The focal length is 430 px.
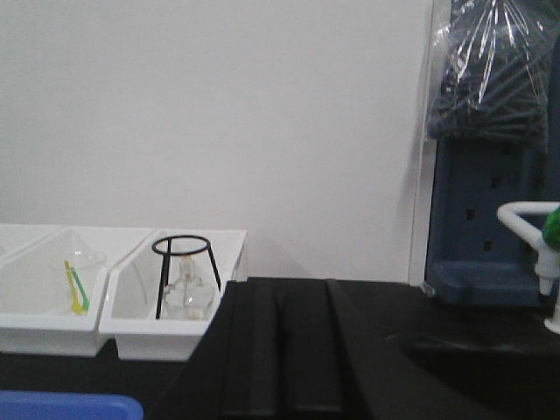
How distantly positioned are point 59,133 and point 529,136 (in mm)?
770

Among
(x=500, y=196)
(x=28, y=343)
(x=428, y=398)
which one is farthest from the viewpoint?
(x=500, y=196)

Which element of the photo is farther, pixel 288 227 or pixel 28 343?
pixel 288 227

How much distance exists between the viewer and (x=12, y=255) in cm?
61.0

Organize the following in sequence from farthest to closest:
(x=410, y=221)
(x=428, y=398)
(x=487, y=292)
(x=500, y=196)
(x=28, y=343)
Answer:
(x=410, y=221) → (x=500, y=196) → (x=487, y=292) → (x=28, y=343) → (x=428, y=398)

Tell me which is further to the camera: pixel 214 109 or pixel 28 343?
pixel 214 109

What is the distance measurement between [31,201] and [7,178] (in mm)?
59

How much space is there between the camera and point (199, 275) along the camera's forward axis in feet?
2.066

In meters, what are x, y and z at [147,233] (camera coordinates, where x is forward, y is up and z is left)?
(0.736, -0.061, 0.225)

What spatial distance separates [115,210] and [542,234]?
2.213 feet

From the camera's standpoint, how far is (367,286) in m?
0.775

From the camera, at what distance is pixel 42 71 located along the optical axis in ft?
2.462

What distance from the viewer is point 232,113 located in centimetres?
74.6

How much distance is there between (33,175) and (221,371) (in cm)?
84.4

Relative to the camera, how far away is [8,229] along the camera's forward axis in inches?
29.94

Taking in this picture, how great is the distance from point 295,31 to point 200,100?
19.5cm

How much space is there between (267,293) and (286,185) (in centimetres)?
66.3

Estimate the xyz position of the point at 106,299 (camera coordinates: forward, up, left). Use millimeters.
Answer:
(537, -127, 215)

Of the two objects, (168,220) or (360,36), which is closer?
(360,36)

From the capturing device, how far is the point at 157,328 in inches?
20.37

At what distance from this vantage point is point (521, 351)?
58.7 centimetres

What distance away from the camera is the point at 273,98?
2.416 feet

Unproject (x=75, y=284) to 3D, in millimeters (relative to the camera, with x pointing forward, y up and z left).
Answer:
(613, -124, 288)
